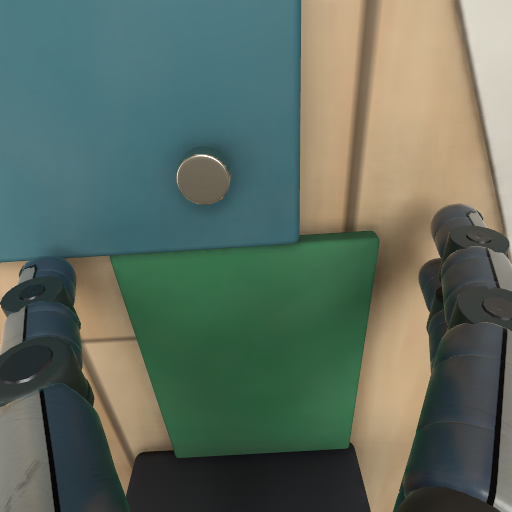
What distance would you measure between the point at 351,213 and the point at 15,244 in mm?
120

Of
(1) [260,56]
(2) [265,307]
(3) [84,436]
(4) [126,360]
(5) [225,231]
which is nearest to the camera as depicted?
(3) [84,436]

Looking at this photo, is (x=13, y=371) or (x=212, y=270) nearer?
(x=13, y=371)

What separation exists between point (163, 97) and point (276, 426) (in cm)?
16.7

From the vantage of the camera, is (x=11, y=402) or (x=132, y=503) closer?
(x=11, y=402)

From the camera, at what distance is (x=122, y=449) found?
217 millimetres

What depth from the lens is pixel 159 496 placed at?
0.194m

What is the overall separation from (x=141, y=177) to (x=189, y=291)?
49 millimetres

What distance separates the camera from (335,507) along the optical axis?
18.5cm

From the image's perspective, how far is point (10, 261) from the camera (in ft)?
0.432

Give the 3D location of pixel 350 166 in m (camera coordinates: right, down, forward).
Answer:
(0.032, -0.031, 0.125)

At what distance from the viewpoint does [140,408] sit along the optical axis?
196mm

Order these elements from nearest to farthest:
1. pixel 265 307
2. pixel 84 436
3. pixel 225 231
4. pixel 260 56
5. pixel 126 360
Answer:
pixel 84 436, pixel 260 56, pixel 225 231, pixel 265 307, pixel 126 360

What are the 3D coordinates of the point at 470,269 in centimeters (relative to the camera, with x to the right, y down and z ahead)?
(4.8, 0.3, 8.1)

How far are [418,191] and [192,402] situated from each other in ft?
0.461

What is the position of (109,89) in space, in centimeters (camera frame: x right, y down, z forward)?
(-4.0, -4.6, 10.1)

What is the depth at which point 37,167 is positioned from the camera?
11.2 cm

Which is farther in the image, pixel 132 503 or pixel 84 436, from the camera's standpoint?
pixel 132 503

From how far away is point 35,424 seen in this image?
2.49 inches

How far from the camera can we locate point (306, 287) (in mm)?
143

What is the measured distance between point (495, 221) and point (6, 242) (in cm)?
17.8

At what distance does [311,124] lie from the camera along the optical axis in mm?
117

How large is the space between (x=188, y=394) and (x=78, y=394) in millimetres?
112
